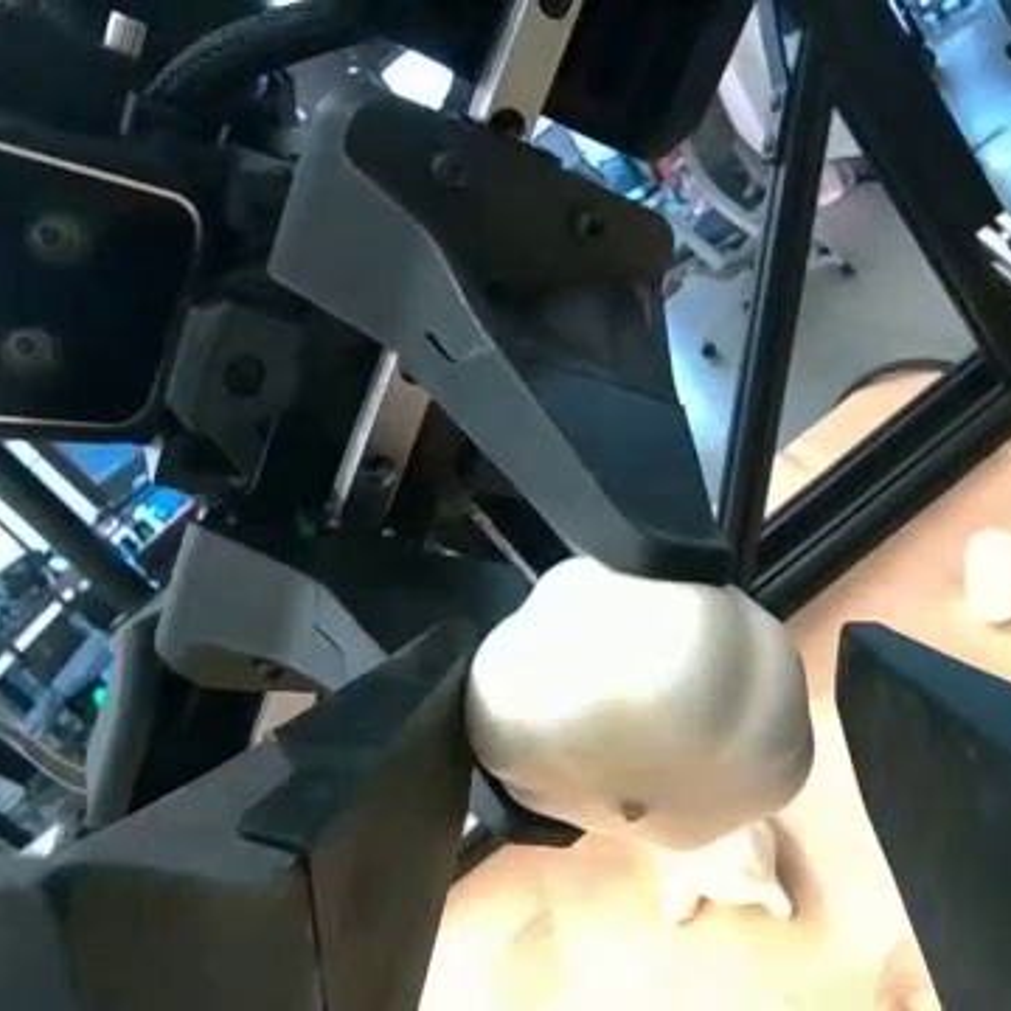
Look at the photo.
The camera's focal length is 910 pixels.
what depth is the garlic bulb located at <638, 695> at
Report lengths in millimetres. 86
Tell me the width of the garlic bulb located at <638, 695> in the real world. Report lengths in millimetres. 36
